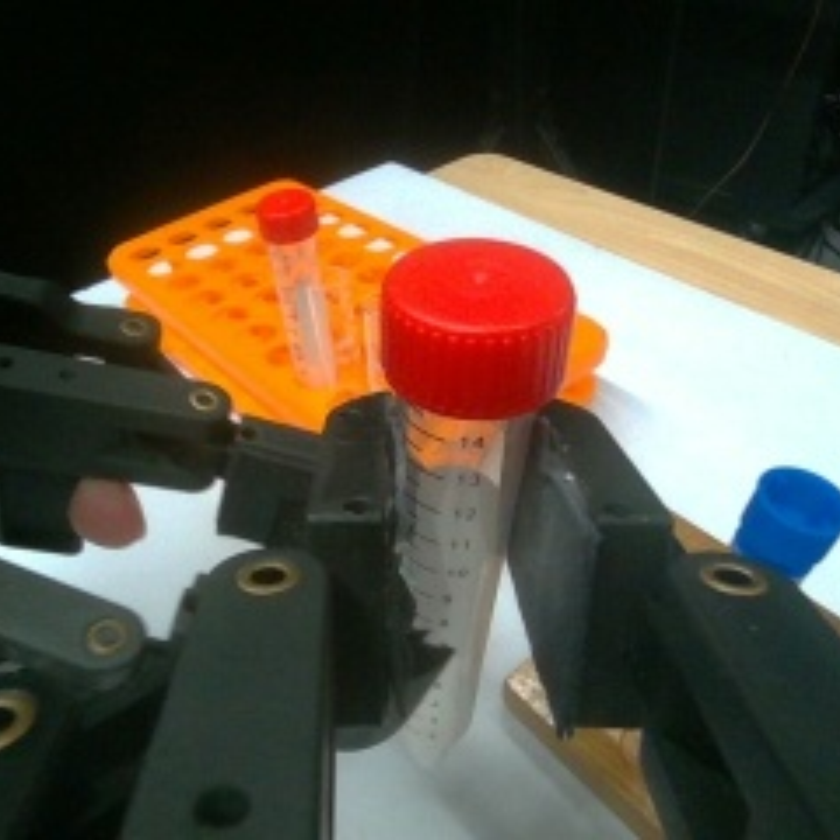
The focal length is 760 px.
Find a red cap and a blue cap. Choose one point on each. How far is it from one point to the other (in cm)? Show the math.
Red cap: pixel (477, 295), depth ≈ 7.0 cm
Blue cap: pixel (796, 516), depth ≈ 13.4 cm
Offset across the image ≈ 7.1 cm
Depth offset = 13.4 − 7.0 = 6.4 cm
Distance = √(offset across the image² + depth offset²) = √(7.1² + 6.4²) = 9.6 cm
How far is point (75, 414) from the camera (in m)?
0.129
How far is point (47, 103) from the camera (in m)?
0.961
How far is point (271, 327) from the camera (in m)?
0.340
